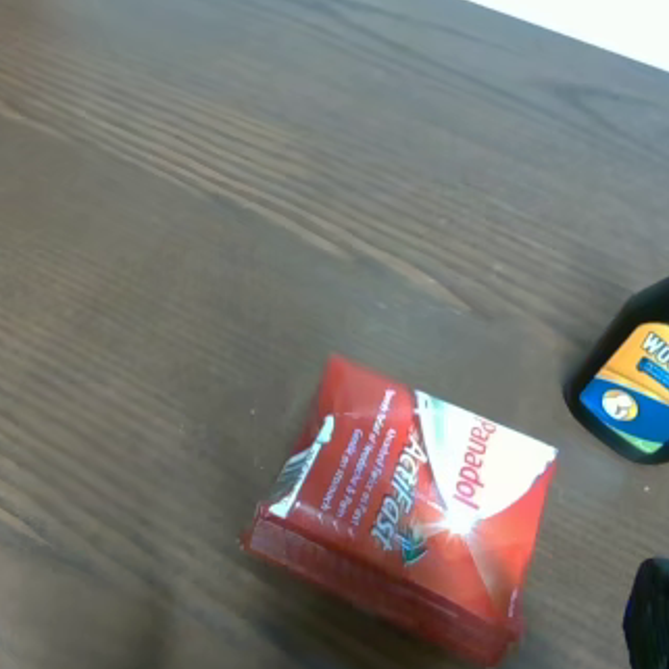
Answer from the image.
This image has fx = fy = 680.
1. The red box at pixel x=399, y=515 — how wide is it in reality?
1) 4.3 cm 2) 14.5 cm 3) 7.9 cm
3) 7.9 cm
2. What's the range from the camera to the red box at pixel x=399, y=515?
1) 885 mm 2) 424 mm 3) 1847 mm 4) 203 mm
4) 203 mm
